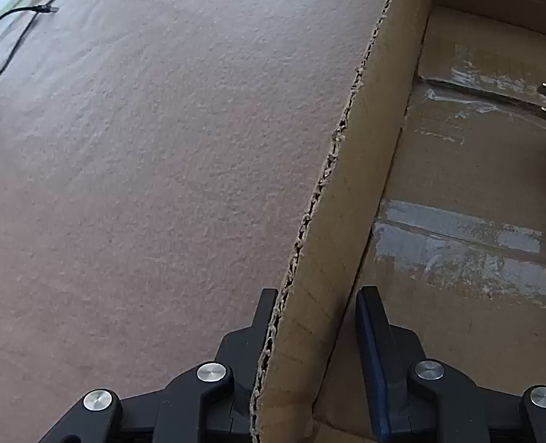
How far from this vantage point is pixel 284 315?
77mm

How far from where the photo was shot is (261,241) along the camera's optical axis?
15.4 cm

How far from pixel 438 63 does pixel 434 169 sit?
67mm

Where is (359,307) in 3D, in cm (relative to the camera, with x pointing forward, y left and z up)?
(11.1, -2.6, -2.6)

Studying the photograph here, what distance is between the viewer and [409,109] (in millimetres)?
165

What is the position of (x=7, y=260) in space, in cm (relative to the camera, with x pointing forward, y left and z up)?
(17.5, 15.0, -2.3)

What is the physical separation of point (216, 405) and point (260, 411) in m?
0.012

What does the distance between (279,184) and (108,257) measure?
0.280ft

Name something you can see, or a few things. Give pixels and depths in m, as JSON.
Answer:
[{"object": "cardboard box", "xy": [364, 89], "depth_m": 0.104}, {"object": "pink cloth", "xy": [111, 162], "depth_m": 0.189}]

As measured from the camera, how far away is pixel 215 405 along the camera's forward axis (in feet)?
0.250

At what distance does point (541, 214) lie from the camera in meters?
0.130

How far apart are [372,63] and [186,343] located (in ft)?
0.397

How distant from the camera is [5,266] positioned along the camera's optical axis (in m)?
0.174

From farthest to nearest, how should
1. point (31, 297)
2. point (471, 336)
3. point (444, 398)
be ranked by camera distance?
point (31, 297)
point (471, 336)
point (444, 398)

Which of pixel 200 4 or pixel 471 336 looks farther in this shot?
pixel 200 4

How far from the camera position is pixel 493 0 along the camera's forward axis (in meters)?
0.178

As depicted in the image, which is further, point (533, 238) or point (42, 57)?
point (42, 57)

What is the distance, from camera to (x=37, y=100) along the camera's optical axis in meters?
0.234
